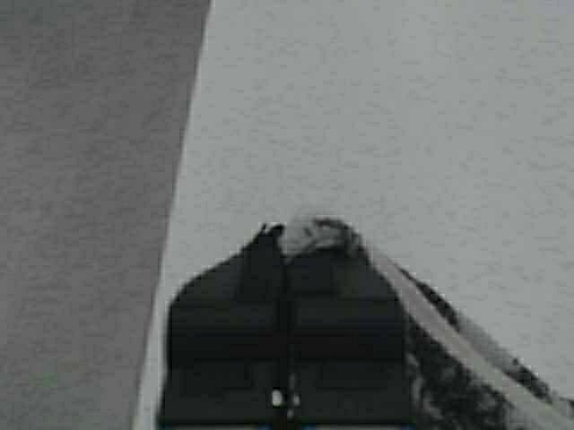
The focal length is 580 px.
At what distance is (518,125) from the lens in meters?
0.35

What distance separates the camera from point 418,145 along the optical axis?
0.35 meters

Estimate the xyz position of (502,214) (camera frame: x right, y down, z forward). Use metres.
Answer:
(0.100, 0.006, 0.304)

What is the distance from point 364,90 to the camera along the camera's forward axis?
40.3 cm

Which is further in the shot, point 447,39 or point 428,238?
point 447,39

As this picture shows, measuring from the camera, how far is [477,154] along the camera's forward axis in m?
0.34

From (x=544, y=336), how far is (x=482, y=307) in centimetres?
3.0

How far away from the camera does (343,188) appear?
1.119 feet

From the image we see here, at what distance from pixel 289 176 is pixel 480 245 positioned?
0.408 feet

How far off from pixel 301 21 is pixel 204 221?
8.85 inches

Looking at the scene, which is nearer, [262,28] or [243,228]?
[243,228]

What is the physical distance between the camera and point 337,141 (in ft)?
1.22

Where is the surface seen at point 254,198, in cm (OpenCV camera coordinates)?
(-3.5, -0.3, 35.1)

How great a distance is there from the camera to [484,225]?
0.30m

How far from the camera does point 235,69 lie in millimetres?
458

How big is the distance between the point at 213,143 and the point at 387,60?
141mm

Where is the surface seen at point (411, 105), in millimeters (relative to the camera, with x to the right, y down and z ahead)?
(65, -65, 382)

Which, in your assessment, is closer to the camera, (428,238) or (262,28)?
(428,238)

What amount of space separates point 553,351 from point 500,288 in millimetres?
38

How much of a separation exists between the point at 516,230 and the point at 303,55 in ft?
0.76

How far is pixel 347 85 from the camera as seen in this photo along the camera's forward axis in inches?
16.18
